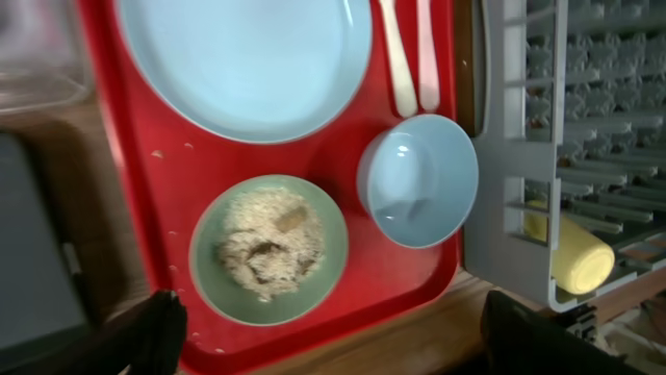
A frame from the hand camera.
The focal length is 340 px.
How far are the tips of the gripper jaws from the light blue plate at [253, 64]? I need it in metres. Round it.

0.23 m

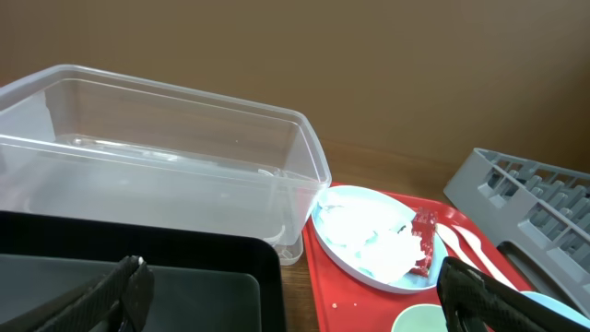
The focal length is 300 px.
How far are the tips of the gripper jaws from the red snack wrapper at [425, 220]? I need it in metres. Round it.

0.38 m

